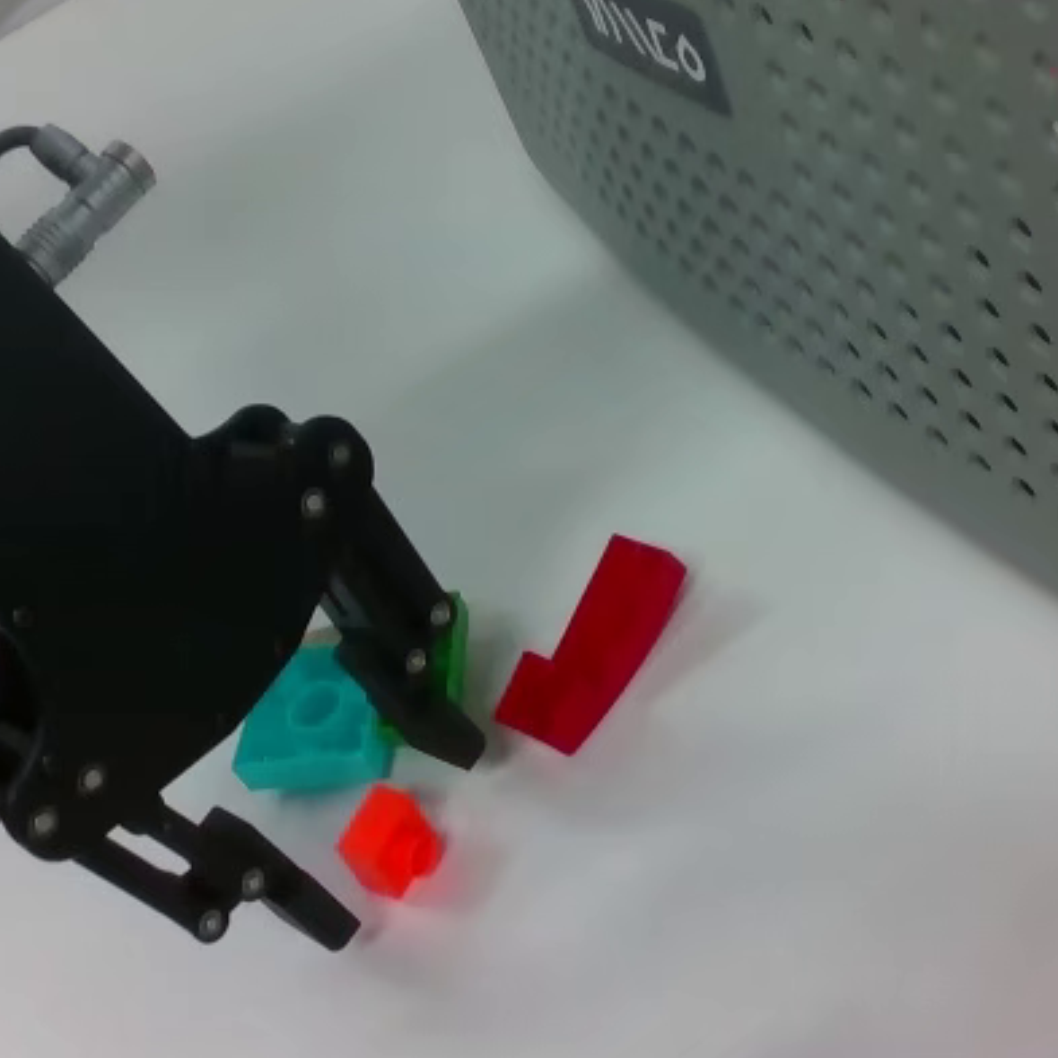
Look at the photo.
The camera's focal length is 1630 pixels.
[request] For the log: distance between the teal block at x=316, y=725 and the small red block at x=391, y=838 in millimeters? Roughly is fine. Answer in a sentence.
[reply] I'd say 35 millimetres.
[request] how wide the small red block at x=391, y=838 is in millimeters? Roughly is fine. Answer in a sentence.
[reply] It measures about 19 millimetres.
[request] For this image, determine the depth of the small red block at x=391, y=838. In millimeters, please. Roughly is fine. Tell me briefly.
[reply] Approximately 313 millimetres.
